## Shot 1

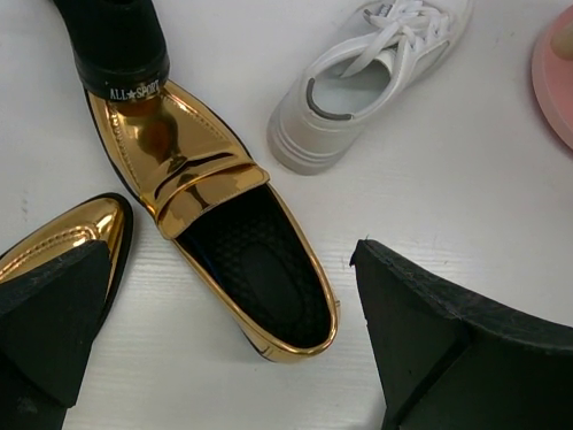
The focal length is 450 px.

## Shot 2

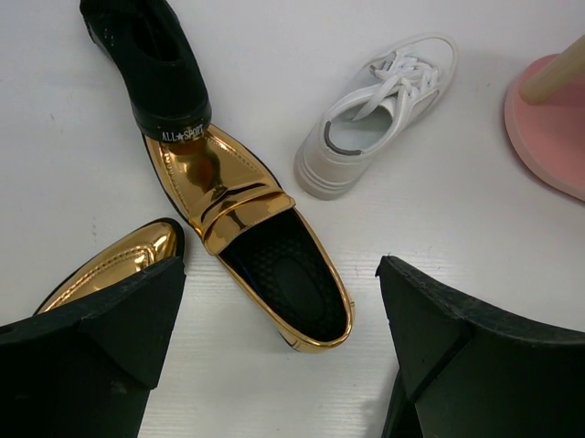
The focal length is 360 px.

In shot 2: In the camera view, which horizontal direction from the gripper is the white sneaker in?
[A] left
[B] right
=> B
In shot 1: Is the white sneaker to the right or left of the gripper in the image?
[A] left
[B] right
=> B
